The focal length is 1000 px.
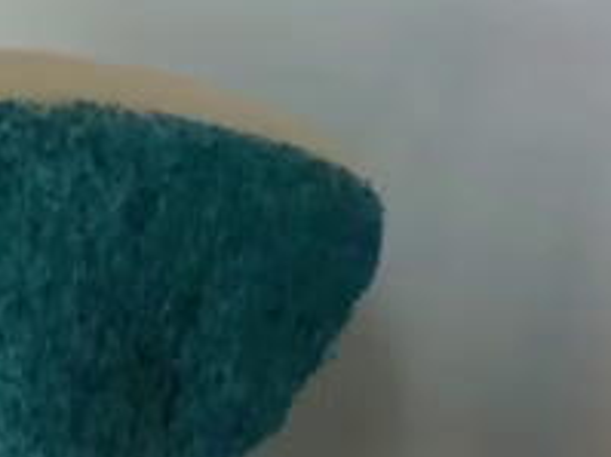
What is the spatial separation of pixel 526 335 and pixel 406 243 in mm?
22

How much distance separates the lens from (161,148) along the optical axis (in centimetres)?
9.3

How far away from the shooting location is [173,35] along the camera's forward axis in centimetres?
14.0

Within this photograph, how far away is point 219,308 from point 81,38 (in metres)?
0.056

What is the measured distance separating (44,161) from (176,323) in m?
0.020

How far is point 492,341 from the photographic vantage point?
6.03 inches

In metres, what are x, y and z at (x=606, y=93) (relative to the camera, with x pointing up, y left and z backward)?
(0.019, -0.040, -0.153)

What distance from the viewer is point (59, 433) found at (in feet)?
0.287

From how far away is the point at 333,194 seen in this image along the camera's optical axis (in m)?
0.106

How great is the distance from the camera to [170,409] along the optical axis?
0.316 ft

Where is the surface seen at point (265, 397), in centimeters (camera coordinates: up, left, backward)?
(-1.7, 0.4, -10.4)

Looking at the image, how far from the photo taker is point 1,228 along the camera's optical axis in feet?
0.285

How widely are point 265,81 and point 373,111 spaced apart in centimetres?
1.6

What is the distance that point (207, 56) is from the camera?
0.141m

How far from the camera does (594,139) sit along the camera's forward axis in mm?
153

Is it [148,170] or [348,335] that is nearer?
[148,170]

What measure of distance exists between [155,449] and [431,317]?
0.212ft

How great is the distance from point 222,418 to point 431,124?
63 millimetres

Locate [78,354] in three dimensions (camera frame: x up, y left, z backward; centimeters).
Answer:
(-1.1, 2.0, -8.9)
